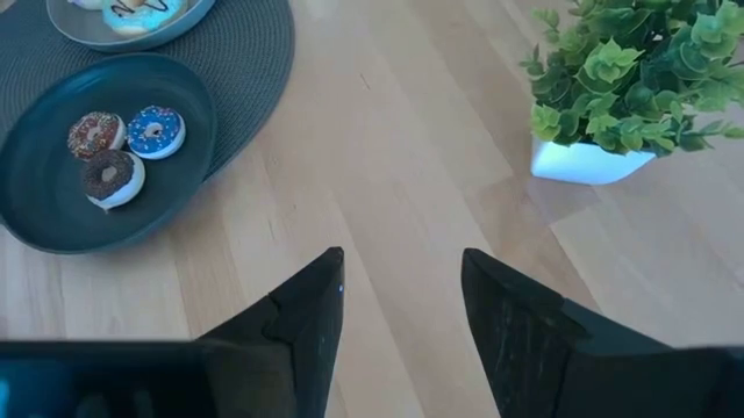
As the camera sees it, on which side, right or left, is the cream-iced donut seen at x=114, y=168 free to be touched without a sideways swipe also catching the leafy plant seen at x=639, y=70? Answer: Left
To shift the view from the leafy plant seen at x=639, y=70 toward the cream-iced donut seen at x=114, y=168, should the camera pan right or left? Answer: Left
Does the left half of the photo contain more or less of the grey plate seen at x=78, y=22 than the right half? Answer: More
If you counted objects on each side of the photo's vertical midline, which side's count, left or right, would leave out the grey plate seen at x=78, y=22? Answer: Right
